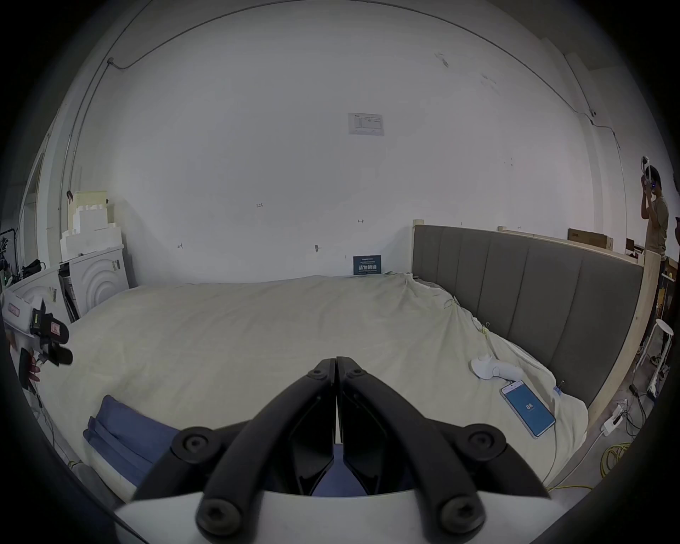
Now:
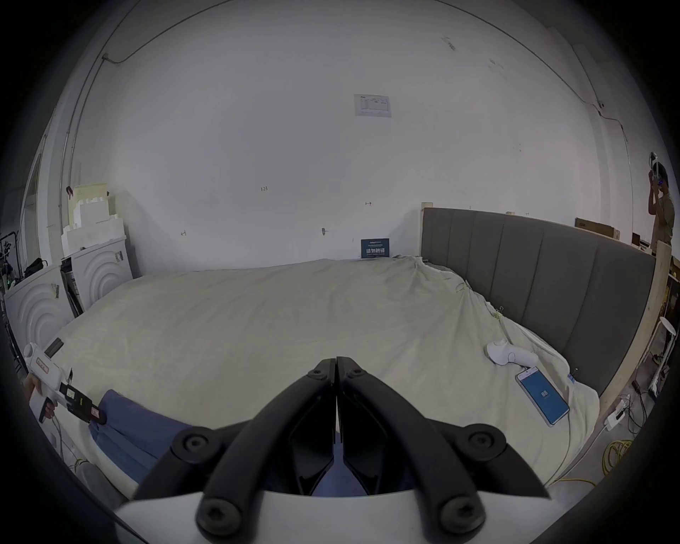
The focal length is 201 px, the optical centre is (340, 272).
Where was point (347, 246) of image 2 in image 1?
[339, 263]
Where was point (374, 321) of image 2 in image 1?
[362, 336]
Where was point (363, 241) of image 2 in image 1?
[356, 258]
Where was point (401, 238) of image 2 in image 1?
[393, 255]
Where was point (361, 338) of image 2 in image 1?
[349, 353]
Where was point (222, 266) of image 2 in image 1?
[217, 279]
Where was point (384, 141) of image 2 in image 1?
[377, 159]
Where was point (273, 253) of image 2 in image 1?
[267, 269]
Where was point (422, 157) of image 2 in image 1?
[414, 174]
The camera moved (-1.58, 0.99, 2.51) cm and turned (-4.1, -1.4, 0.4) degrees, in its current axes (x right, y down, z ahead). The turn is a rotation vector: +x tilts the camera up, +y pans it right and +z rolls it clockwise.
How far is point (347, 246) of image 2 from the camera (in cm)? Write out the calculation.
In image 1: (339, 263)
Lens distortion: small
With the camera's turn undone = (339, 263) rotated by (4.1, 1.4, -0.4) degrees = (344, 249)
Disparity in x = 344 - 347 = -3 px, too small to triangulate
Depth by eye ≈ 120.3 cm
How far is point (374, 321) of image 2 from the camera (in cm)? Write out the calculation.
In image 1: (362, 336)
Lens distortion: small
With the camera's turn undone = (362, 336) rotated by (4.1, 1.4, -0.4) degrees = (367, 320)
Disparity in x = 367 - 374 = -7 px, too small to triangulate
Depth by eye ≈ 53.9 cm
